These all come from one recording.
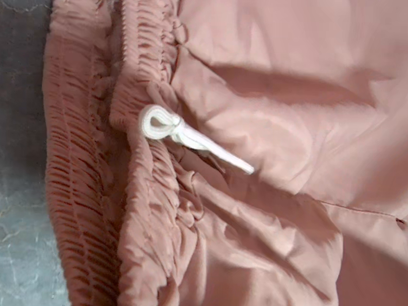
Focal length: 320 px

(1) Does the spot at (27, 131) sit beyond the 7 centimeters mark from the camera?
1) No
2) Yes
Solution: 2
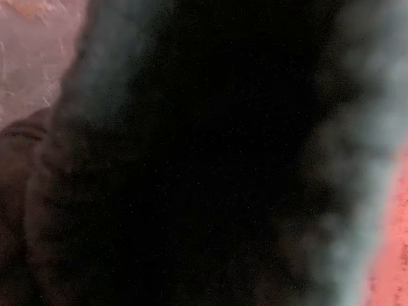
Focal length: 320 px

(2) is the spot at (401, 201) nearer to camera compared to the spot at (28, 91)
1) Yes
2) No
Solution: 2
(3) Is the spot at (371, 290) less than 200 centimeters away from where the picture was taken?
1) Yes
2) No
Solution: 1
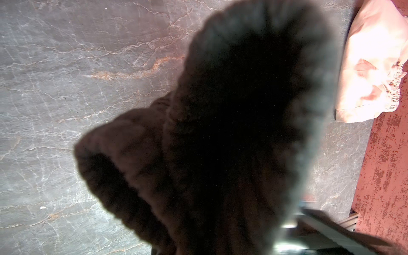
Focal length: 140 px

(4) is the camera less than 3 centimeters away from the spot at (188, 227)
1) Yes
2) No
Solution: 2
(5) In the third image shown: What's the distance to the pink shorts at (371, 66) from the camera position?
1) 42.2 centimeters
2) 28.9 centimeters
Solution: 1
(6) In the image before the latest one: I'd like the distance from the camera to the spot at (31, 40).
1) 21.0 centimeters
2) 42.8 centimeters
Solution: 1
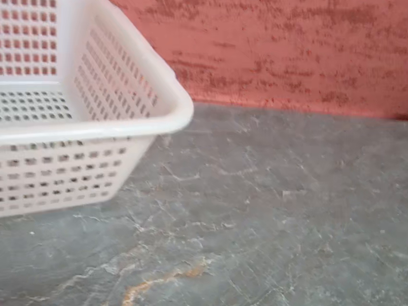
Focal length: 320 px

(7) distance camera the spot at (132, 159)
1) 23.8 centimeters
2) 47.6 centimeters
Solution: 1
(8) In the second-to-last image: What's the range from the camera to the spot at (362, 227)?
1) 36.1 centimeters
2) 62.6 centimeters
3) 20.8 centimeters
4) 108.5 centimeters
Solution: 2
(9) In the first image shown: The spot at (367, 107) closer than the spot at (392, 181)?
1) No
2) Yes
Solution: 2
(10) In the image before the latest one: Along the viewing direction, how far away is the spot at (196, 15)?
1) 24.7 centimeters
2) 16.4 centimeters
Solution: 1
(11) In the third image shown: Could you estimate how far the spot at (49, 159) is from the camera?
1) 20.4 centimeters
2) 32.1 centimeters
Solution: 1
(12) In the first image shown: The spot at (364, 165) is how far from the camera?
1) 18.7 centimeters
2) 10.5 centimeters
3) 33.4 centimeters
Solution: 3
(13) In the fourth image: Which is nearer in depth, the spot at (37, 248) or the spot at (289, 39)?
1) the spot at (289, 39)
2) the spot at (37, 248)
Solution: 2
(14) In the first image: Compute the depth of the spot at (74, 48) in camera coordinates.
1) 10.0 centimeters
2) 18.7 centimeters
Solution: 2
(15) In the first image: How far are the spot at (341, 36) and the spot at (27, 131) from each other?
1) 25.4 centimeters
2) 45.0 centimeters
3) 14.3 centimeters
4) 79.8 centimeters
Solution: 1
